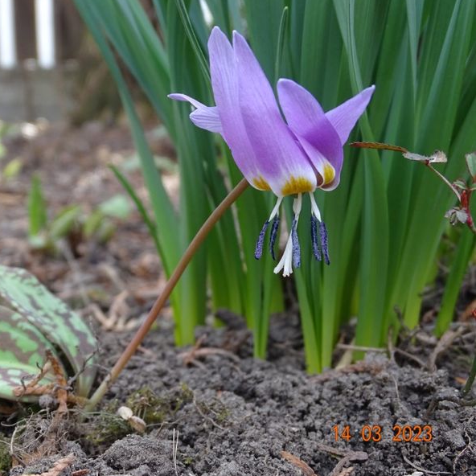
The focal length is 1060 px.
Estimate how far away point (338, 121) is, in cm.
21.6
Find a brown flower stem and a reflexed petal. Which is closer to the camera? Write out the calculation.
Brown flower stem: pixel (166, 293), depth: about 24.3 cm
Reflexed petal: pixel (268, 129), depth: about 21.3 cm
Comparison: 21.3 < 24.3
Closer: reflexed petal
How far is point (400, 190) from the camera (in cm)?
26.4
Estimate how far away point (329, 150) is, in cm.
21.6
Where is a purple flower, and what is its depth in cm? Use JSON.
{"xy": [275, 138], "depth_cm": 21.3}
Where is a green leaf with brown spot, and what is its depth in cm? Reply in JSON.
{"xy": [40, 312], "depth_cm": 27.7}
